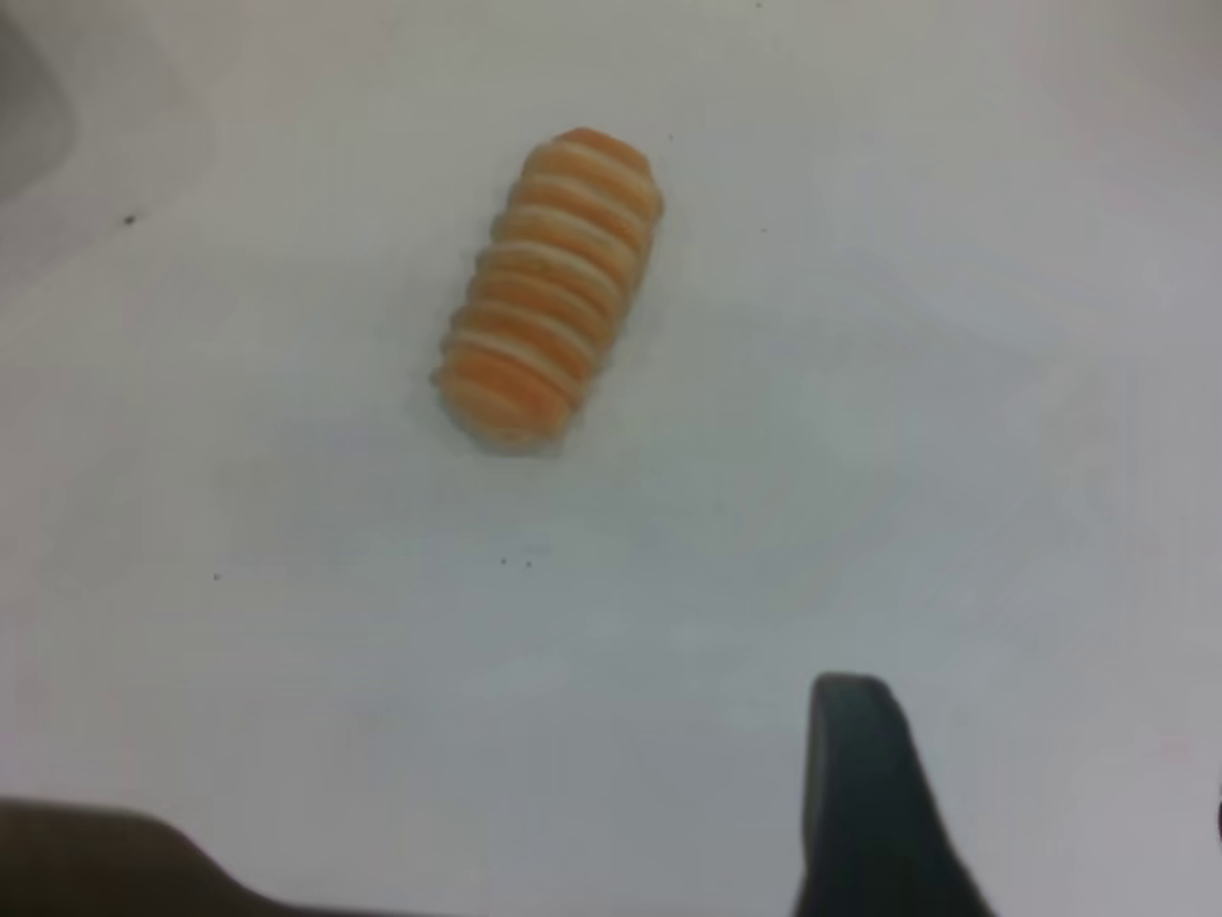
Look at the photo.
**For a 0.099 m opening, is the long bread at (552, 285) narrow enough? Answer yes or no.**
Yes

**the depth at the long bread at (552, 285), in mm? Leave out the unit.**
454

